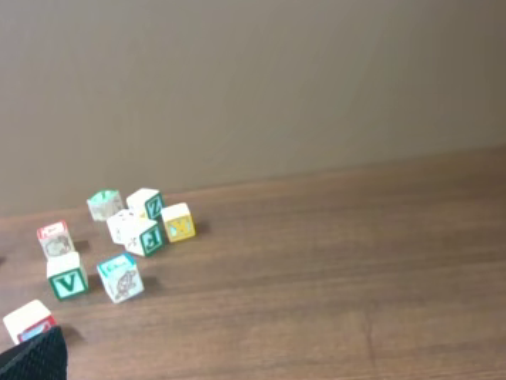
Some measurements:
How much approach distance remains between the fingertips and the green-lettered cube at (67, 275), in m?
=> 0.288 m
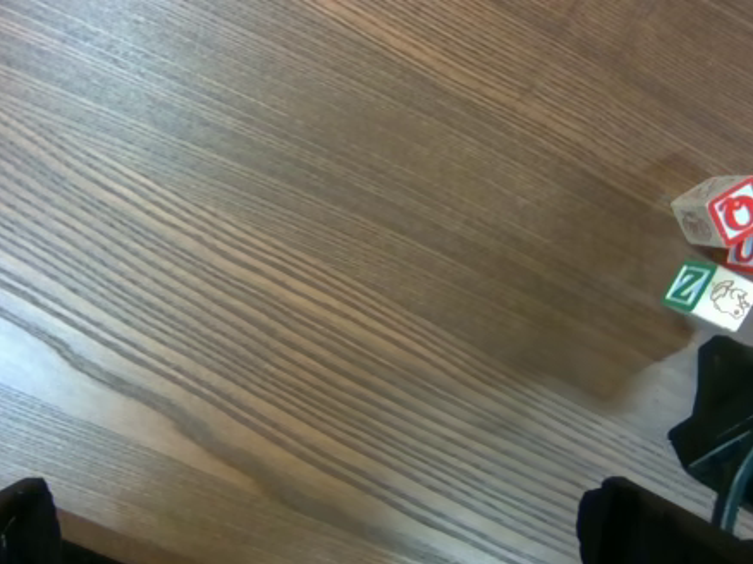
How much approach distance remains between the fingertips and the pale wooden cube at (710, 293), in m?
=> 0.212 m
